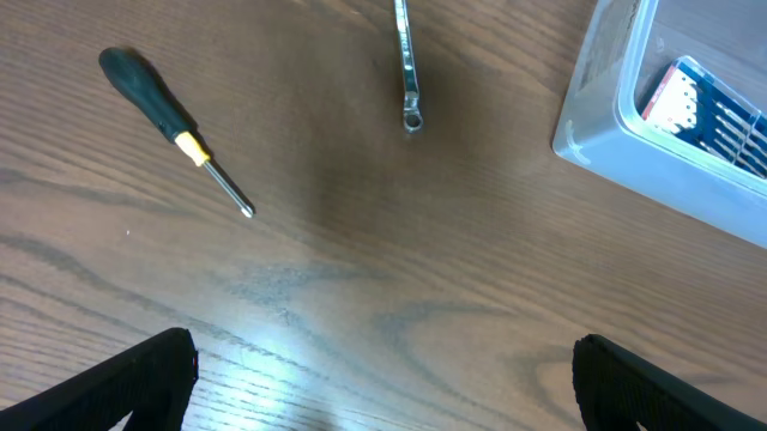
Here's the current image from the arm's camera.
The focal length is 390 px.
Suppose the shiny metal wrench at column 411, row 114 is moved to where the screwdriver at column 132, row 77 now sits. Which way does it go in the image, left or right?
=> left
Looking from the camera, where would a wedge on the shiny metal wrench at column 411, row 114 stop it from drifting sideways into the screwdriver at column 132, row 77, left or right?
=> left
